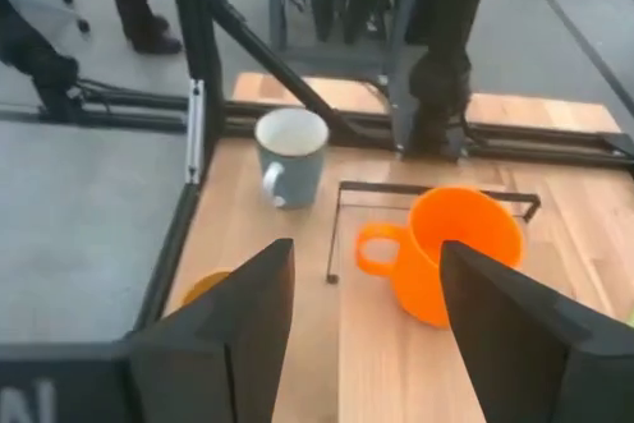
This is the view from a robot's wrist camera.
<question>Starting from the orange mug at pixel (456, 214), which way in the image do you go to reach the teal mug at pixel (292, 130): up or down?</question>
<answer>up</answer>
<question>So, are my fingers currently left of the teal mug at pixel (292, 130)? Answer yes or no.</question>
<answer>No</answer>
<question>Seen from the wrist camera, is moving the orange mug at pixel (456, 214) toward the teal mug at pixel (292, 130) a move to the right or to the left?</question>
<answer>left</answer>
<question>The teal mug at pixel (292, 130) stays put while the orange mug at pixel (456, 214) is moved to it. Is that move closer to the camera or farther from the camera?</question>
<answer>farther</answer>
